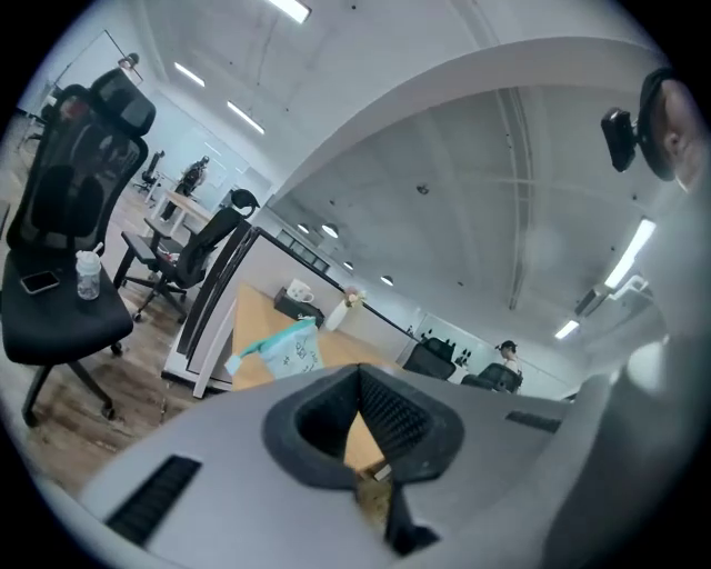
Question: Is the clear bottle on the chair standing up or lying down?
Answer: It is standing upright.

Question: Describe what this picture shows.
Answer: A tilted fisheye view of an office with desks, black mesh chairs and a few people, seen past a grey device with a dark gripper-like opening in the foreground.

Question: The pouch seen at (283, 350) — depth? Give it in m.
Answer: Looks like 0.25 metres.

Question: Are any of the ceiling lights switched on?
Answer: Yes, several are lit.

